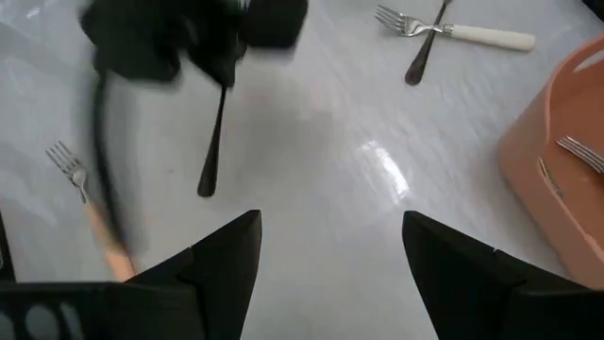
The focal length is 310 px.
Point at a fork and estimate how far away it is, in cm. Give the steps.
Location: (399, 23)
Endpoints: (376, 17), (531, 48)
Size in pixels = √((531 - 376)² + (48 - 17)²) = 158 px
Physical size ≈ 16.7 cm
Depth = focal length · physical size / size in pixels = 310 · 16.7 / 158 = 32.8 cm
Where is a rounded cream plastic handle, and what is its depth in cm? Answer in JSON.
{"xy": [506, 39], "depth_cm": 31.9}
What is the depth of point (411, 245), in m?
0.100
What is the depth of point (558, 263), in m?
0.251
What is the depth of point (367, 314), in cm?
26.5
